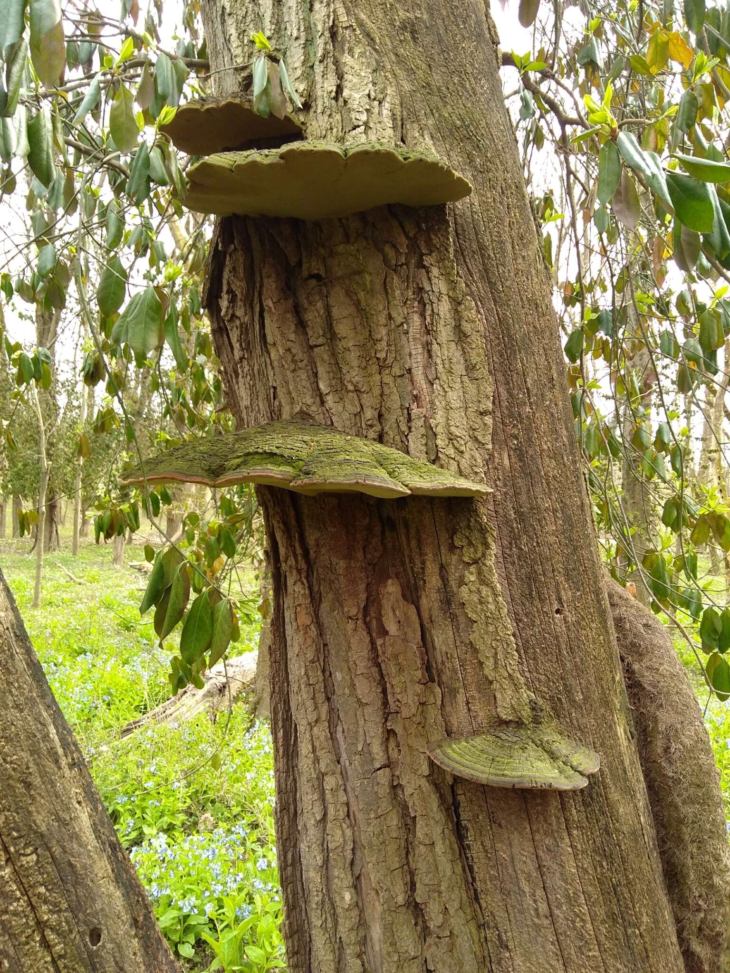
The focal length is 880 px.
distance from camera to the moss-covered fungus cap at (302,465) (centimeters) = 75.3
3D dist the drooping leaf at (175,600) to the fallen log at (206,697) (centimeters) = 224.5
excess range of the drooping leaf at (175,600) relative to the green leaf at (42,146) (centimeters) = 20.0
